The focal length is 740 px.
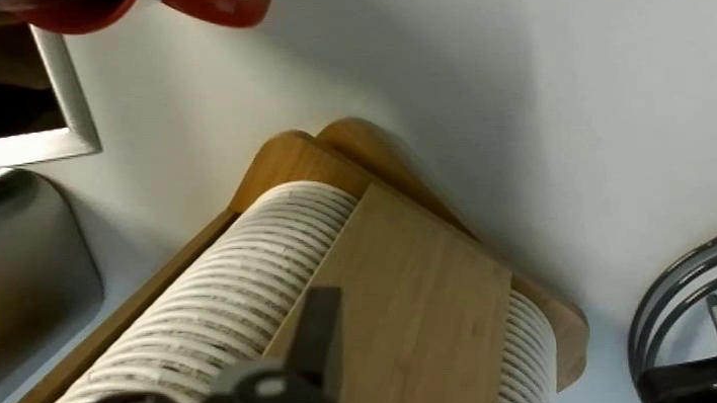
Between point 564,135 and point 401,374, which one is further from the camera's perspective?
point 564,135

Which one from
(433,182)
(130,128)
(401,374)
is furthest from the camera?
(130,128)

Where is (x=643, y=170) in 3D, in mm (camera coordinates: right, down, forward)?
(158, -17, 405)

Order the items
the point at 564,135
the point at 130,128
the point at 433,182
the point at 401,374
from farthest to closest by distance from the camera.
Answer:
the point at 130,128, the point at 433,182, the point at 564,135, the point at 401,374

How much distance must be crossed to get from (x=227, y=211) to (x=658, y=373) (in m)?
0.254

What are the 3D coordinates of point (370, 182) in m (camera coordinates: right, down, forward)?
(0.007, -0.010, 0.411)

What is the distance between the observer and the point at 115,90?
465 millimetres

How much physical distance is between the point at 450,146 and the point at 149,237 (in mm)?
212

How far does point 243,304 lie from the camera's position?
11.95 inches

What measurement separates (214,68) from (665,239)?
27.9 cm

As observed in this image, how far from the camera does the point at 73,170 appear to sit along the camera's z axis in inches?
19.53

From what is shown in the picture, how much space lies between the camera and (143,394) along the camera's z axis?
0.366ft

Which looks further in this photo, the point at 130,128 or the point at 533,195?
the point at 130,128

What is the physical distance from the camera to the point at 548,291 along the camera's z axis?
1.363 ft

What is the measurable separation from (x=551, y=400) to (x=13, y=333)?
31.2 centimetres

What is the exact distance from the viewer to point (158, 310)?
0.303m

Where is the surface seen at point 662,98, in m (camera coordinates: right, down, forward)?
(0.161, -0.054, 0.389)

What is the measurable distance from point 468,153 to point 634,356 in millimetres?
158

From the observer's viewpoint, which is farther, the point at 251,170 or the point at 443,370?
the point at 251,170

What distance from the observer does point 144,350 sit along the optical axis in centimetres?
27.5

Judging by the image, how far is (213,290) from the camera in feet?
1.023

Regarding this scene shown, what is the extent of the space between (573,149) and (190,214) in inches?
9.55

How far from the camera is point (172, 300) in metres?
0.310
